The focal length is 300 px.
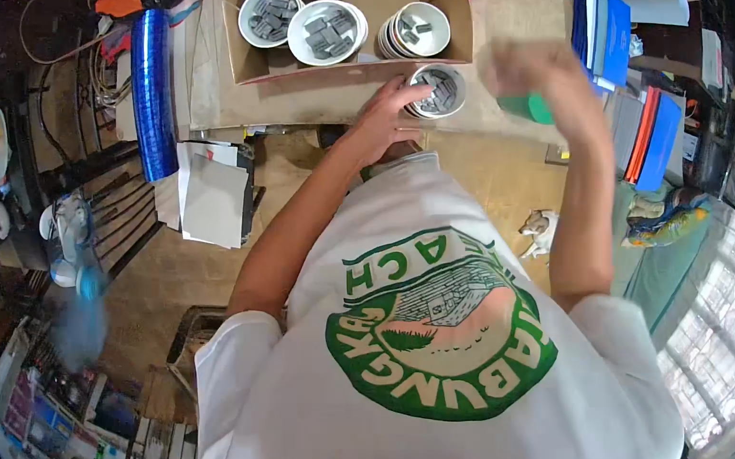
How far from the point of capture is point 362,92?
1.673ft

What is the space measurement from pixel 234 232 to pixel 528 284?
0.955m

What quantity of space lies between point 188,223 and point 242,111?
62.6 cm

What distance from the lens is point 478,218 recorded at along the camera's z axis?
31.9cm

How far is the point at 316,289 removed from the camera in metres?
0.319

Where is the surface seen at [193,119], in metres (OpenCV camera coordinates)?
(-0.348, -0.212, 0.478)

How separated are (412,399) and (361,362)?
50 mm

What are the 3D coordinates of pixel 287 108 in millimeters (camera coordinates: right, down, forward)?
(-149, -222, 497)

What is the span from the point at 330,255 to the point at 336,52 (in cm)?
24.9

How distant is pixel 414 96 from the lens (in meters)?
0.345

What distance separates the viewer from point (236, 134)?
756 millimetres

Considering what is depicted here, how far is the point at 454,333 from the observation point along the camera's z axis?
23.2 centimetres

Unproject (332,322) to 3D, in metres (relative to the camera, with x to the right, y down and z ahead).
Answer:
(-0.032, 0.085, 0.259)

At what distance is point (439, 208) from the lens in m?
0.322

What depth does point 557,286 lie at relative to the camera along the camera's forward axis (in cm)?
34.3

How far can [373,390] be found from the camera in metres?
0.188
